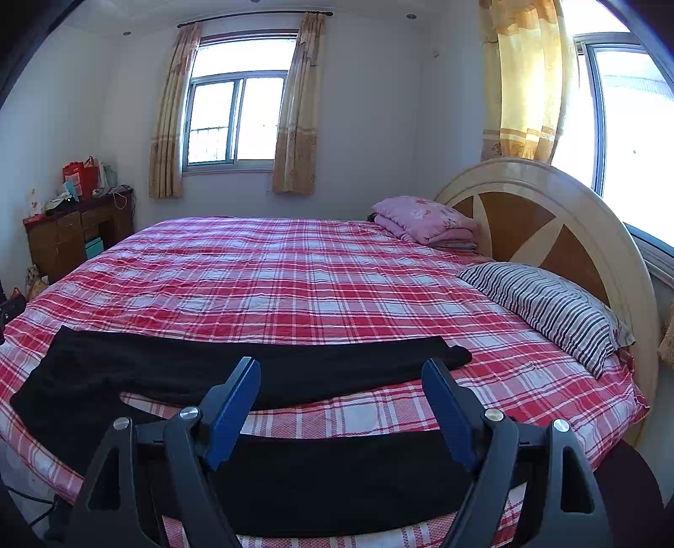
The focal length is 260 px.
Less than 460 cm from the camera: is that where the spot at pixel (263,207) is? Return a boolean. True
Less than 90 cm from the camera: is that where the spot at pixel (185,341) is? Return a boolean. True
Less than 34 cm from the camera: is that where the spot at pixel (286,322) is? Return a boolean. False
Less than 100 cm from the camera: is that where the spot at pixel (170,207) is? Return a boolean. False
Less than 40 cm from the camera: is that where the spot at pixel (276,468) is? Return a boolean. True
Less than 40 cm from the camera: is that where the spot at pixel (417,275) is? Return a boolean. False
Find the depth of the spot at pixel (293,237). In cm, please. 114.6
